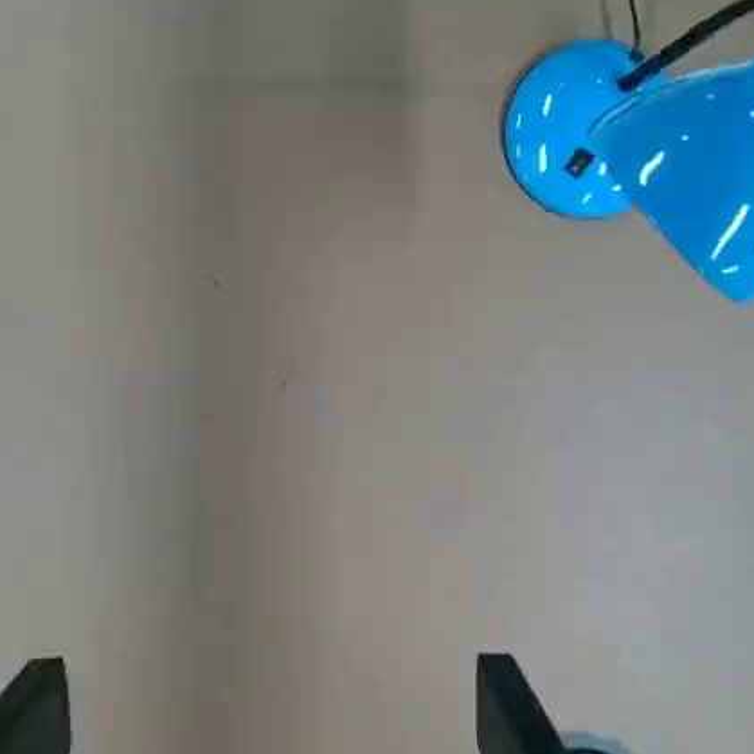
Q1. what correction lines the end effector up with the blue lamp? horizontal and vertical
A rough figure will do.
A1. Right 6 in and up 6 in

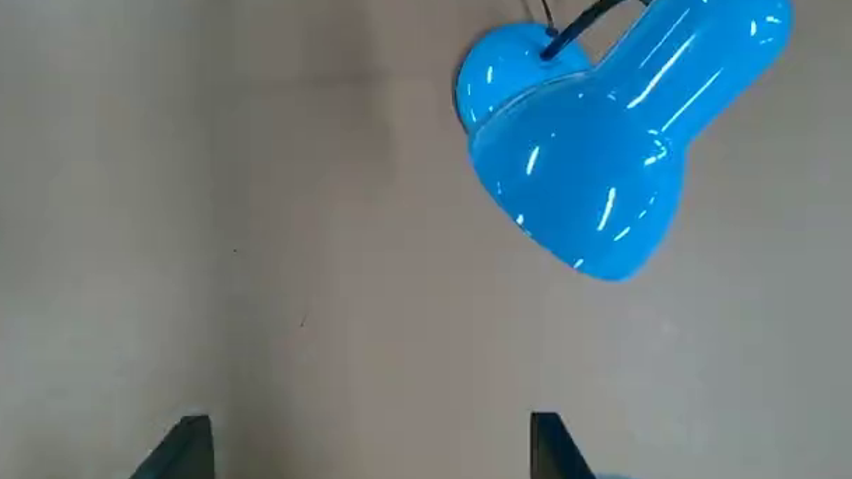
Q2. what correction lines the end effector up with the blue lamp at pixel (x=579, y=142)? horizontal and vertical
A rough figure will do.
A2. Right 3 in and up 3 in

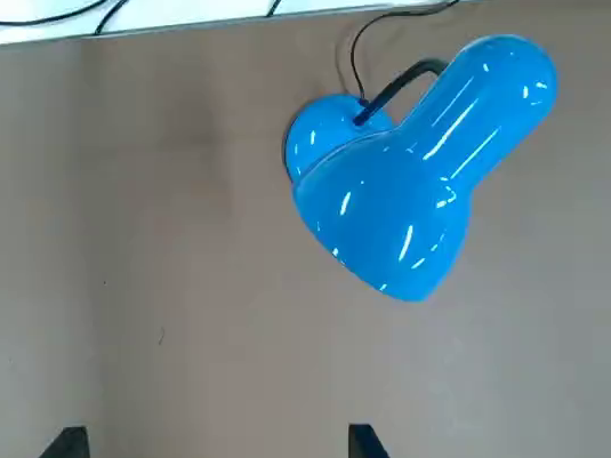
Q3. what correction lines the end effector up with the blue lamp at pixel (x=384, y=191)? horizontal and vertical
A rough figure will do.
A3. Right 3 in and up 3 in

